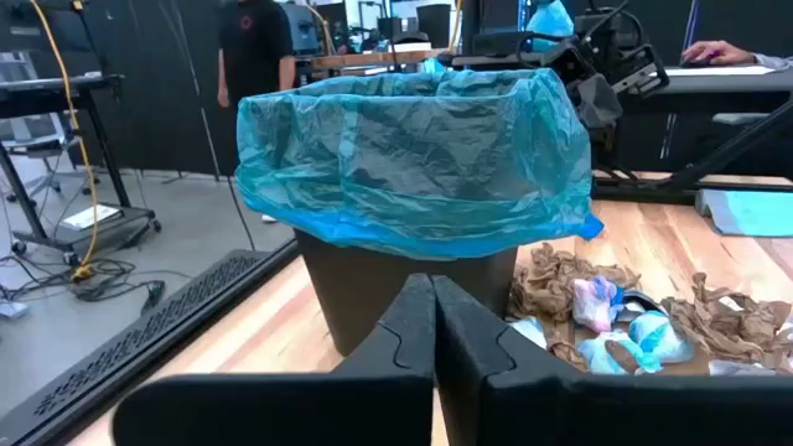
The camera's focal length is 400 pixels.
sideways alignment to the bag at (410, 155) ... Left 0.2 inches
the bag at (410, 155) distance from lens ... 8.3 inches
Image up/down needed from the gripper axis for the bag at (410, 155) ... Up
